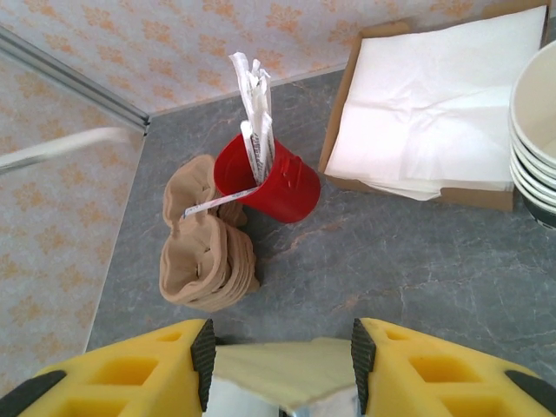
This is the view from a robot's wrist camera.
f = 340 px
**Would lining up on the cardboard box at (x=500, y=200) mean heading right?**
Yes.

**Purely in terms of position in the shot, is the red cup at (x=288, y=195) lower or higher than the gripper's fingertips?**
Higher.

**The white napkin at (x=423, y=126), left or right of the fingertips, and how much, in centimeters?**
Right by 15.7 cm.

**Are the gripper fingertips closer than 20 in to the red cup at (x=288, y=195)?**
Yes.

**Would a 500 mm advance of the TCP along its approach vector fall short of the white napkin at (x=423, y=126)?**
No.

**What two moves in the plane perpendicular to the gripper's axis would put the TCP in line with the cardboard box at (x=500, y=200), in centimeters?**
Right by 21.0 cm, down by 6.4 cm.

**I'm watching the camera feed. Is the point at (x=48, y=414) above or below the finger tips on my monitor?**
Below.

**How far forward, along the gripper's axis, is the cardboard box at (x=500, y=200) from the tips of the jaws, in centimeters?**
~22.5 cm.

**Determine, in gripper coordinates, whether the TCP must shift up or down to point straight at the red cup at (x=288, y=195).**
Down.

